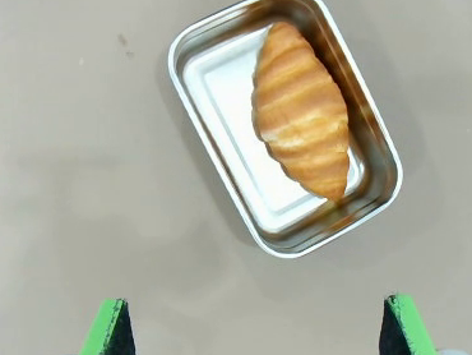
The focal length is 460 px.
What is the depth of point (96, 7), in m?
0.35
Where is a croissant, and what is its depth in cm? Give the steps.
Pixel: (300, 110)
Opposite edges: (298, 30), (302, 185)
Apparent size = sqrt((302 - 298)^2 + (185 - 30)^2) = 155 px
True size: about 12.1 cm
Distance = focal length * true size / apparent size = 460 * 12.1 / 155 = 35.9 cm
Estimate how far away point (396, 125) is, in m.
0.40
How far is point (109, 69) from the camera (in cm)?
35.9
